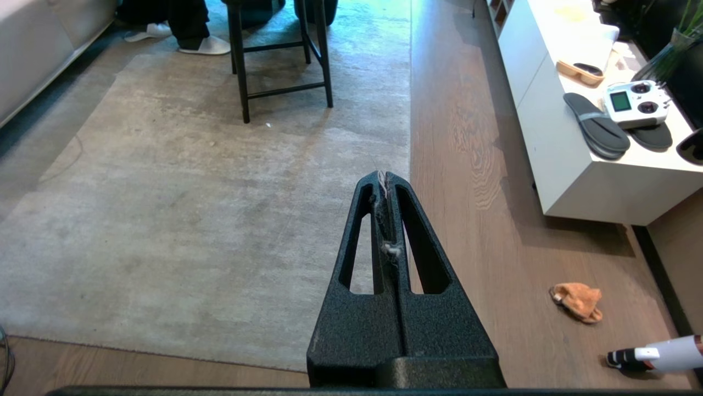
nearest pick (point x=121, y=167, point x=429, y=59): point x=121, y=167
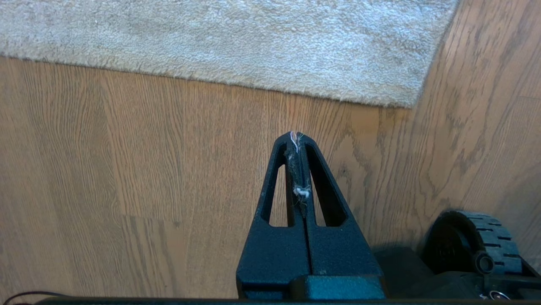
nearest pick (point x=88, y=108, point x=293, y=56): point x=293, y=56
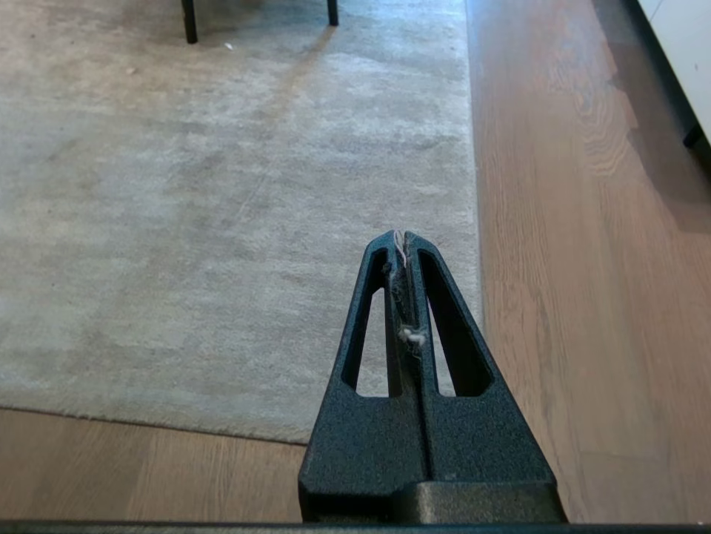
nearest pick (point x=84, y=267, point x=110, y=107): point x=84, y=267
